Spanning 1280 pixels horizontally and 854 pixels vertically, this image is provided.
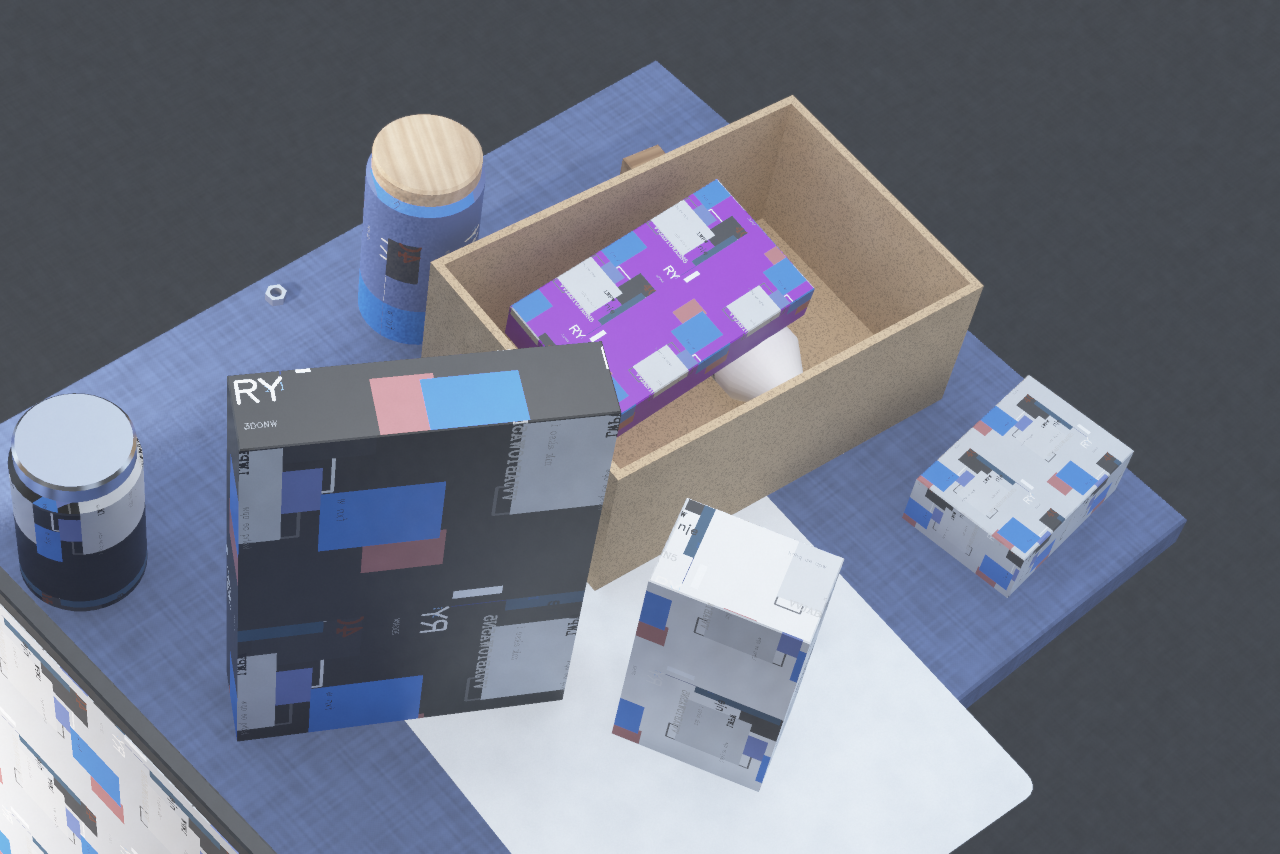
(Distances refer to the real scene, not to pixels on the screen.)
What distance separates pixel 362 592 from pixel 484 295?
0.309 metres

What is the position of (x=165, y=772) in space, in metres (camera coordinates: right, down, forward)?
(-0.182, 0.133, 0.947)

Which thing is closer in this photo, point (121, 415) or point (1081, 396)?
point (121, 415)

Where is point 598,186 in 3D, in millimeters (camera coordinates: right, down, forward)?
(-27, -158, 1620)

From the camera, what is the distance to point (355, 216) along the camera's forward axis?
2578 millimetres

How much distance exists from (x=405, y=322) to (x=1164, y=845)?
0.980m

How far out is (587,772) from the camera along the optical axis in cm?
149.0

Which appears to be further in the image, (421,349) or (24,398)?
(24,398)

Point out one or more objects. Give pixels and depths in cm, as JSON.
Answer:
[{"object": "jar", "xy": [415, 217], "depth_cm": 156.6}]

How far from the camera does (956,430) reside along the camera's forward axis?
169.1cm

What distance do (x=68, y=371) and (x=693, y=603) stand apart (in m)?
1.196

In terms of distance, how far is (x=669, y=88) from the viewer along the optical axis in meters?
1.856

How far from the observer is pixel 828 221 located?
1.716 m

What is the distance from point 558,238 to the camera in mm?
1626

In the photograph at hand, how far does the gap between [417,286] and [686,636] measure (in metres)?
0.348

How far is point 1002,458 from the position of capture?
5.325 feet

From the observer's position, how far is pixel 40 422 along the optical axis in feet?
4.710
